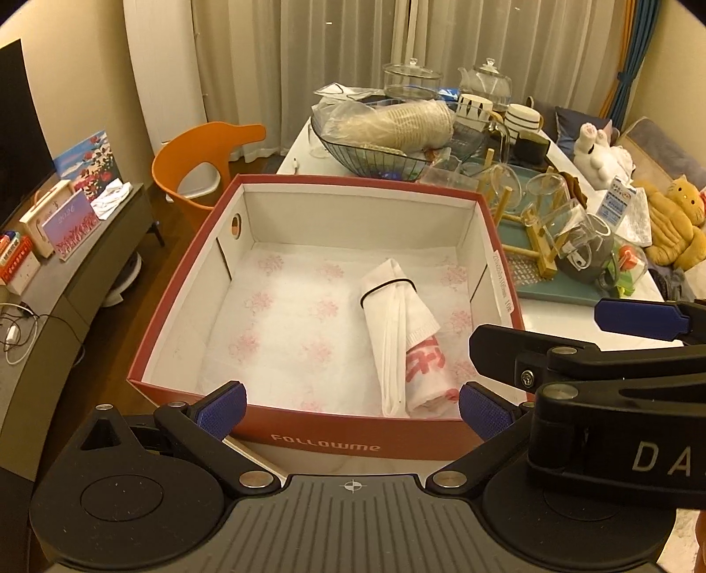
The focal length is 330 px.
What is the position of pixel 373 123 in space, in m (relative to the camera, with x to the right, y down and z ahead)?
(0.030, -0.287, 0.466)

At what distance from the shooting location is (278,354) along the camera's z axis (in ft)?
0.985

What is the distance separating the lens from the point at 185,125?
167.7 centimetres

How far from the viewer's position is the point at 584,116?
1.288 metres

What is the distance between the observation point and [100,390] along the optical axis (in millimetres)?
1043

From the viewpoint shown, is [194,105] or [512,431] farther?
[194,105]

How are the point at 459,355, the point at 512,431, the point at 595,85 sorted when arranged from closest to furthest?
the point at 512,431 < the point at 459,355 < the point at 595,85

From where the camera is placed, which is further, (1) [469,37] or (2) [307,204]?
(1) [469,37]

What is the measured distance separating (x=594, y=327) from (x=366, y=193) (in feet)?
1.078

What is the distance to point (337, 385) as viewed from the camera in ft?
0.928

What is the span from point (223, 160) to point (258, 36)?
1470 millimetres

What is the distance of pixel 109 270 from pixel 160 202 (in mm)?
907

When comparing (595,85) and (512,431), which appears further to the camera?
(595,85)

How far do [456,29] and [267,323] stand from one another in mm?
1976

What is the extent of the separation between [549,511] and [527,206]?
499 millimetres

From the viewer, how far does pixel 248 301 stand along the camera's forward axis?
13.12 inches

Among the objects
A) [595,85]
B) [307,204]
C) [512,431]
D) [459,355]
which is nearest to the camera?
[512,431]

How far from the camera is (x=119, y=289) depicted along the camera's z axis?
4.262 feet

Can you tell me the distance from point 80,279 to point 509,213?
1442 mm

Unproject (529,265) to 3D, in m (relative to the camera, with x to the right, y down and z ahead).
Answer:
(0.233, -0.053, 0.392)

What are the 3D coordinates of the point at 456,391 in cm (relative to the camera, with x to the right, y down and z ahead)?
(9.0, 7.6, 27.1)

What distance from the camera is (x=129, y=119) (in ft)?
4.817

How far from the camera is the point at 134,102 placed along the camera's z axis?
1456 mm
